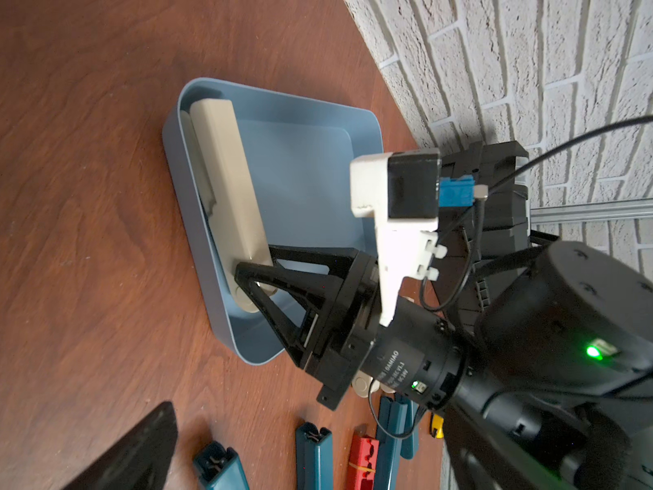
Figure out whether the beige pruning pliers located at (x=225, y=182) or the point at (x=273, y=74) is nearer the camera. Return JSON.
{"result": "beige pruning pliers located at (x=225, y=182)"}

Which is the more faraway one, the point at (x=399, y=103) or the point at (x=104, y=73)? Return JSON.
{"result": "point at (x=399, y=103)"}

What's the depth of the point at (x=378, y=87) in this frame, in m? Return JSON.
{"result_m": 0.461}

Quick one: depth of the point at (x=112, y=275), in m? Return JSON.
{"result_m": 0.166}

Along the viewing direction, how far away is the point at (x=170, y=355), in m? Return JSON.
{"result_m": 0.191}

Tell me how far into the scene the point at (x=400, y=132) sits, measured from the camera. Use m. Return JSON.
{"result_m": 0.533}

